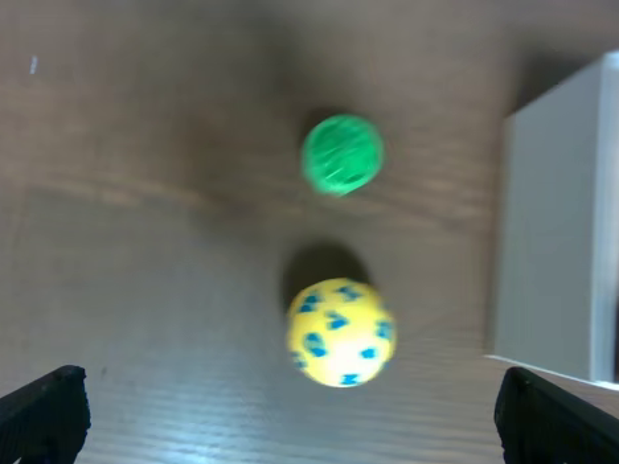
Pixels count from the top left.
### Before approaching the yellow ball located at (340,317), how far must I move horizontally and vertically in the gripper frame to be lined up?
It's 3 cm to the right and 7 cm down.

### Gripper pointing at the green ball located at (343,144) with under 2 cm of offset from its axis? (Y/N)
N

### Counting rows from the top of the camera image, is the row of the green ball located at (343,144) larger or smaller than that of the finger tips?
The row number is smaller for the green ball located at (343,144).

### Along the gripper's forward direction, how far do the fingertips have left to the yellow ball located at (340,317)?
I'd say 13 cm.

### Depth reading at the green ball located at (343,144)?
It's roughly 29 cm from the lens.

